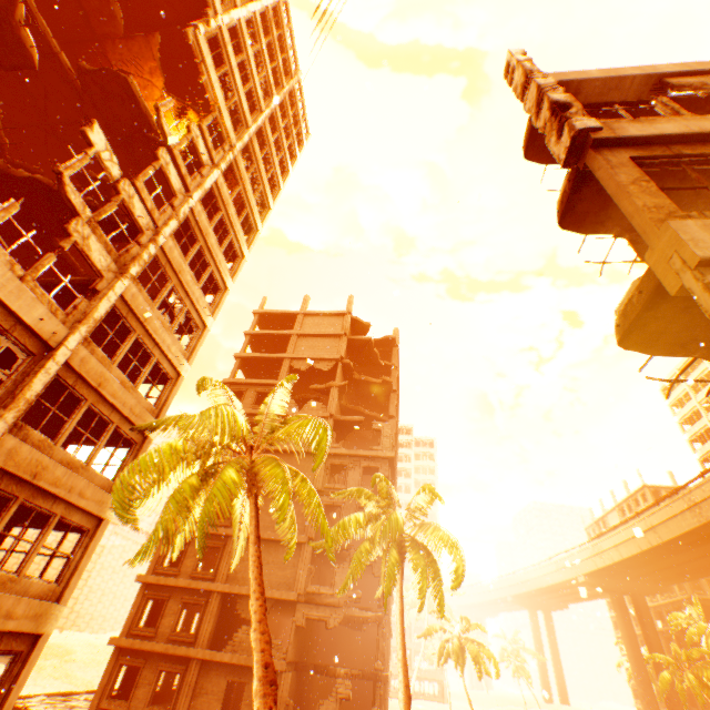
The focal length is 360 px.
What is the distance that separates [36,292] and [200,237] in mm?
8499

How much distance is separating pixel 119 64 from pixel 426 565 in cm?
2774

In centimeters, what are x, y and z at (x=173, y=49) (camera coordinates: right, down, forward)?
(-984, -1657, 1925)

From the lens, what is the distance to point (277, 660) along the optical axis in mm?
19078

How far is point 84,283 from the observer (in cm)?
1238

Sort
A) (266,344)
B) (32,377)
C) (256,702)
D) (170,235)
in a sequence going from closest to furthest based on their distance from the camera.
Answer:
(256,702) → (32,377) → (170,235) → (266,344)

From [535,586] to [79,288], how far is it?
75.0 metres

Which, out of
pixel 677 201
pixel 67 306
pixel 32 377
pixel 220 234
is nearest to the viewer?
pixel 677 201

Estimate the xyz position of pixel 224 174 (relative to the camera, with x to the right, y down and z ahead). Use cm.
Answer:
(-775, -1071, 2109)

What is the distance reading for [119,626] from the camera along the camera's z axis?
252 feet

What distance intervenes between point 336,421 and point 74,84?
24.6 m

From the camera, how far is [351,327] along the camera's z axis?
3841cm

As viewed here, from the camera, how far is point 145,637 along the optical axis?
2059 centimetres

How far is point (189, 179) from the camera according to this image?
15984 millimetres

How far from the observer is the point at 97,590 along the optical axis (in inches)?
2798

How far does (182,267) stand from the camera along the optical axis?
15.5 metres

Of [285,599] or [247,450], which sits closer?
[247,450]

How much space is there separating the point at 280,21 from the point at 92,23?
15.3 meters

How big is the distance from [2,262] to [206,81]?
1404 cm

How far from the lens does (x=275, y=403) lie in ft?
41.6

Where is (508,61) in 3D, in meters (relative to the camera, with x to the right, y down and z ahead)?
(3.91, -7.46, 9.03)

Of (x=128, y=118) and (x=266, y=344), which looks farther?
(x=266, y=344)

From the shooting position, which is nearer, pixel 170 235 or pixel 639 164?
pixel 639 164
